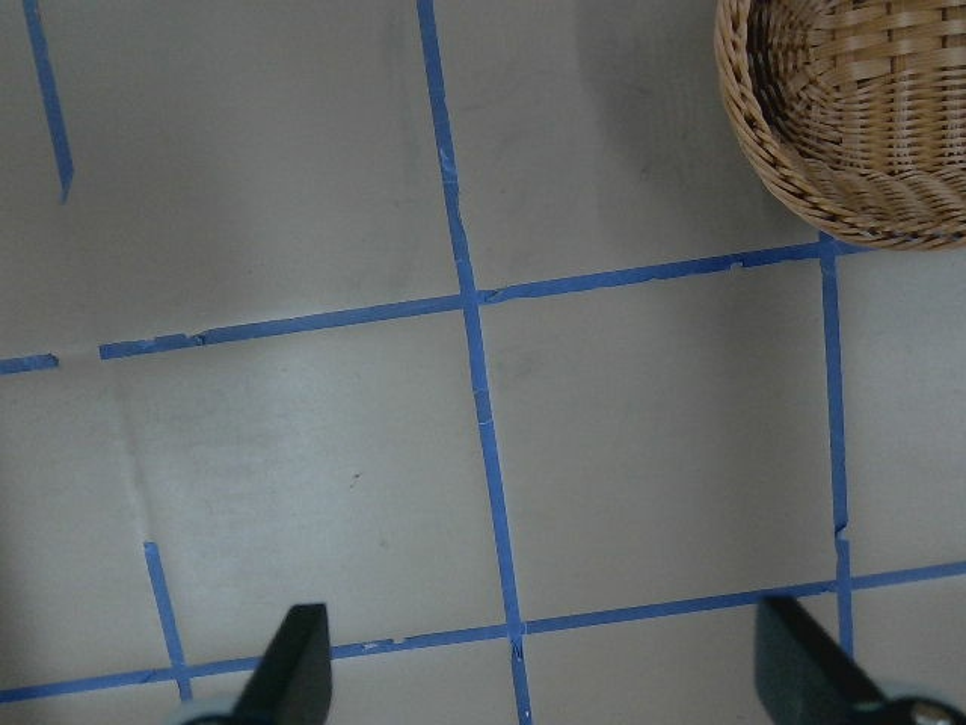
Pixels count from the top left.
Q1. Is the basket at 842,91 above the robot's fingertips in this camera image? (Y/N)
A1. Y

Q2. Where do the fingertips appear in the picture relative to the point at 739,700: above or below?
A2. above

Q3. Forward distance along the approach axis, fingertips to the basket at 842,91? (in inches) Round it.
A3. ~11 inches

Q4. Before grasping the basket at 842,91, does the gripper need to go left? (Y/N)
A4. N

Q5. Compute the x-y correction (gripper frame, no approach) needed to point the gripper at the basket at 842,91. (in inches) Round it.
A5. right 8 inches and up 8 inches

